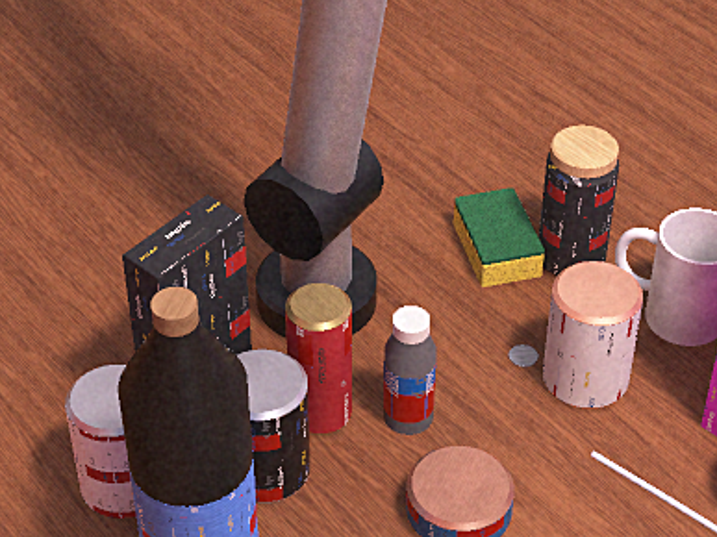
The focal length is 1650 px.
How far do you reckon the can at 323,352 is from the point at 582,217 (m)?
0.3 meters
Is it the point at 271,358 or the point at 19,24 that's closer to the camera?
The point at 271,358
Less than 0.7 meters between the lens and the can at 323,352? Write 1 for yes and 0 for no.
0
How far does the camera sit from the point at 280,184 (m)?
1.3 meters
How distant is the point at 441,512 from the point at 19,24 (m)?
0.8 meters
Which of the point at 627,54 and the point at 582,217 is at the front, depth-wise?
The point at 582,217
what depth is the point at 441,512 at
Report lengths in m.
1.3 meters
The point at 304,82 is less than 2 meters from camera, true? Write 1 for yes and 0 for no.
1
